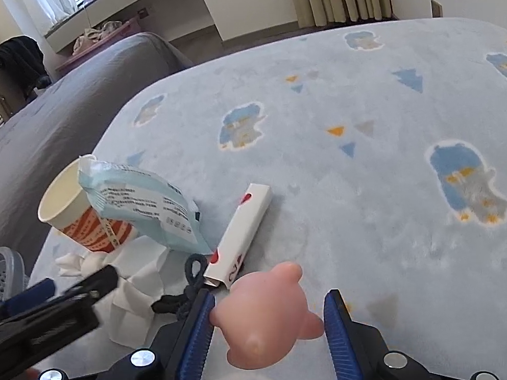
**With pixel columns counted from the left edge, is the red-striped paper cup's column minus the centre column positive or negative?
(A) positive
(B) negative**
B

**For the light blue wipes packet near (x=120, y=192) and the pink pig toy to be equally far from the camera by moving only the pink pig toy, should the pink pig toy go away from the camera or toward the camera?
(A) toward the camera
(B) away from the camera**
B

**Someone behind the camera has a finger on the pink pig toy. Should I tell them to slide it left or right to reach the light blue wipes packet near (x=120, y=192)?
(A) right
(B) left**
B

**Which would be the incorrect pick if the instruction was 'take the one on the left in this view', the pink pig toy or the red-striped paper cup?
(A) the pink pig toy
(B) the red-striped paper cup**
A

**In a depth image where larger numbers mean farther from the camera, which would have the smaller value, the red-striped paper cup or the pink pig toy?
(A) the pink pig toy
(B) the red-striped paper cup**
A

**Which side border of the image, left or right, has less space between it and the light blue wipes packet near (x=120, y=192)?
(A) left
(B) right**
A

